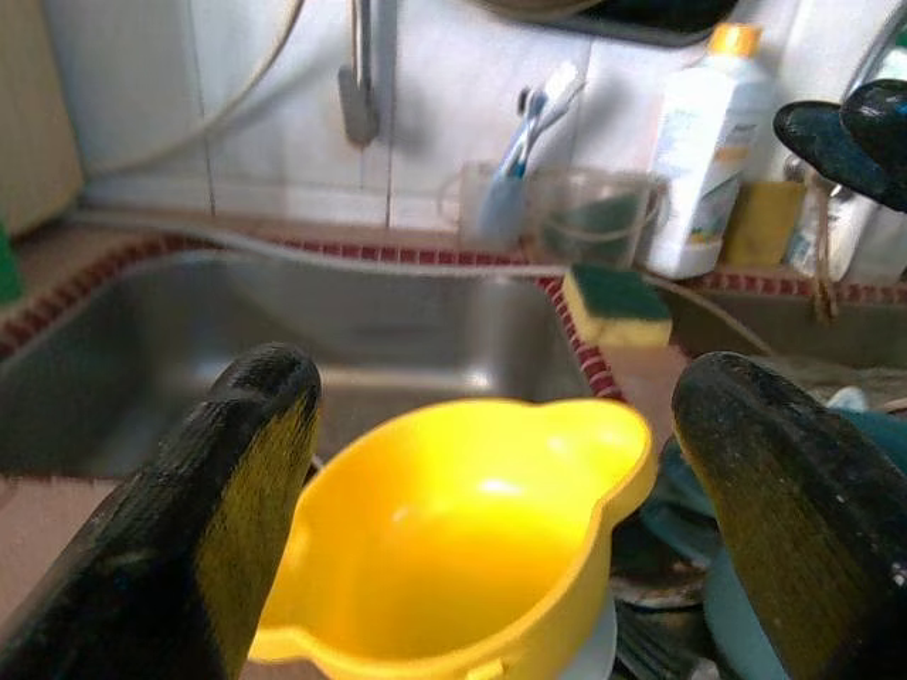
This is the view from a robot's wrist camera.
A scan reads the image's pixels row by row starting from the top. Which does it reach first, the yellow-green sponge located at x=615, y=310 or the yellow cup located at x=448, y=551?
The yellow-green sponge.
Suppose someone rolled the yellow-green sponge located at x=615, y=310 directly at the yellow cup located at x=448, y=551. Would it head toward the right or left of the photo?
Left.
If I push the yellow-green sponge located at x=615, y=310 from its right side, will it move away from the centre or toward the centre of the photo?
Toward the centre.
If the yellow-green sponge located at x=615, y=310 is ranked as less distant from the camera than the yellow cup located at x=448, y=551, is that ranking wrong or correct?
Wrong.
